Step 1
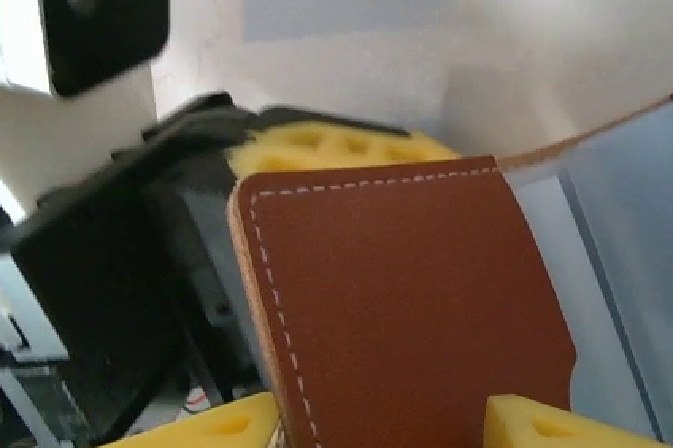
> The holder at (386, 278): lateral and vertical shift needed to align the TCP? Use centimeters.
0.1cm left, then 1.5cm up.
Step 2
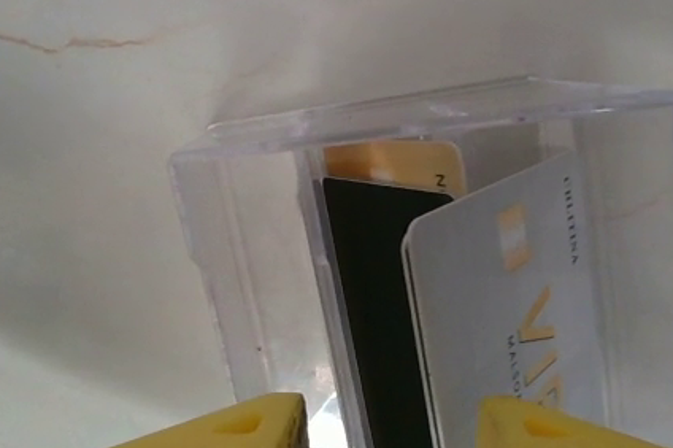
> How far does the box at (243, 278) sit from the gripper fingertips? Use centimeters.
10.3cm.
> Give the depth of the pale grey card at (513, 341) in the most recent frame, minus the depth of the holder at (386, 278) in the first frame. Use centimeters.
2.2cm.
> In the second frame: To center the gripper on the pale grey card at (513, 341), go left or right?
Right.
